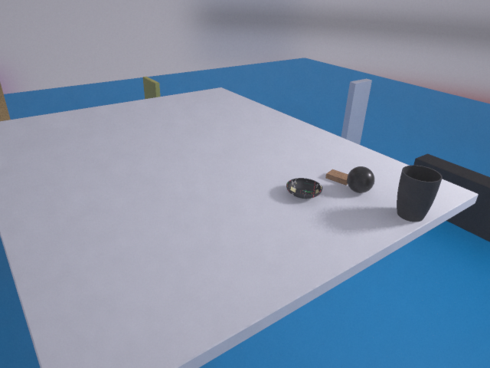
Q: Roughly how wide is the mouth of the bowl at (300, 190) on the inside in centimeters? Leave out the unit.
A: 8.1
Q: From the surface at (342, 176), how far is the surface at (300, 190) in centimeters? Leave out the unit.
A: 13.4
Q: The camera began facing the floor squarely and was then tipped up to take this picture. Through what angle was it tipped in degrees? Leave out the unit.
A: 61
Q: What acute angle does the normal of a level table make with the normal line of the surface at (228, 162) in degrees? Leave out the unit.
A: 0
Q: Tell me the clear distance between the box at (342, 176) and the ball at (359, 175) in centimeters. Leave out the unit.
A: 0.9
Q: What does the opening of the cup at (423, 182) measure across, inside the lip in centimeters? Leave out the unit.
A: 7.6
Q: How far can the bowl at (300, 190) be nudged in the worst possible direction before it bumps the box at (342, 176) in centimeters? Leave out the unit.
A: 7.1
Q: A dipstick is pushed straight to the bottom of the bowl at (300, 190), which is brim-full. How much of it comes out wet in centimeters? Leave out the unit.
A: 1.8
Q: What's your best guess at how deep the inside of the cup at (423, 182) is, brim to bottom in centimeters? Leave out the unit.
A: 10.1
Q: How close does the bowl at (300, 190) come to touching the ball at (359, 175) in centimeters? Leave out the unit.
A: 6.8
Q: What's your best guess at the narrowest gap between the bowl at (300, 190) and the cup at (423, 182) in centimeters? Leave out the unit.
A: 16.8
